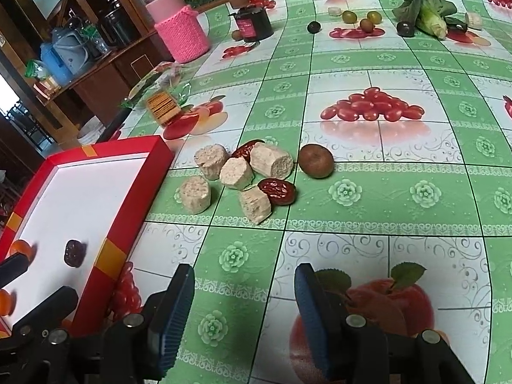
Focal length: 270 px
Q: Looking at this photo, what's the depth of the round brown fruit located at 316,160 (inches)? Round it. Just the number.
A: 7
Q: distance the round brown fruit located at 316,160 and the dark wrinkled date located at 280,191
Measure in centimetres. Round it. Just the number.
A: 3
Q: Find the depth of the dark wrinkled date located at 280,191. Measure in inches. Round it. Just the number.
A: 7
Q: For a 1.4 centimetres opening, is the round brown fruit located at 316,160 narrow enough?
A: no
